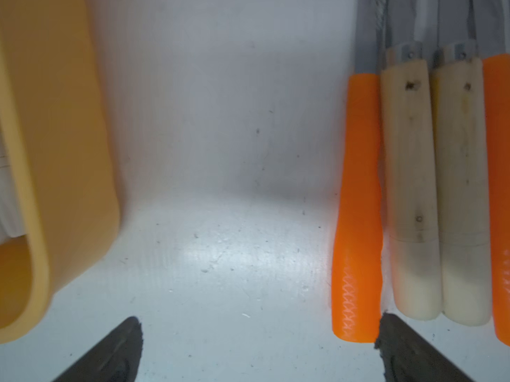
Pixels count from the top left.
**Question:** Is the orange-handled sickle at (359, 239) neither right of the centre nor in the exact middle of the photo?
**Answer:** no

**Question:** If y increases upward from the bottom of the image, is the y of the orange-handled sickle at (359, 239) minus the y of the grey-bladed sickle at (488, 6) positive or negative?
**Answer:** negative

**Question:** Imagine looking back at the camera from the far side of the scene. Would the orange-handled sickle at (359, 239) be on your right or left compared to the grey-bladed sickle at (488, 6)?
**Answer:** right

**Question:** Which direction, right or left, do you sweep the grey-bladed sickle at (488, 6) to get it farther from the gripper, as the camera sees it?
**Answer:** right

